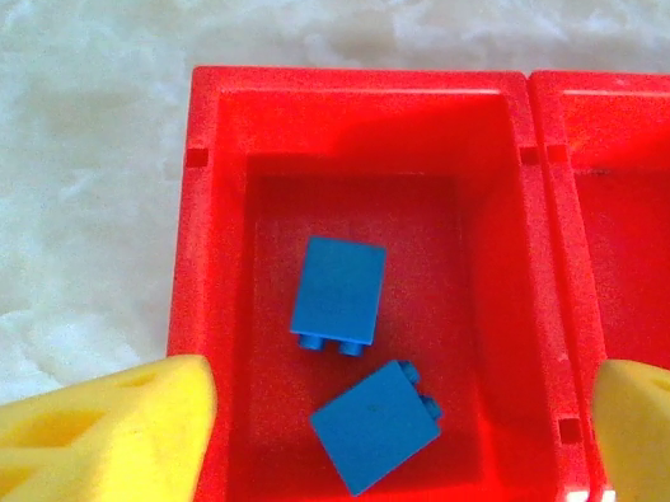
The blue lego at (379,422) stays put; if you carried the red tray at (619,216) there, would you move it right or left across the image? Left.
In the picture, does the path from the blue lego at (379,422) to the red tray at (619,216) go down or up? Up.
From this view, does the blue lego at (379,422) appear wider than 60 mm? Nope.
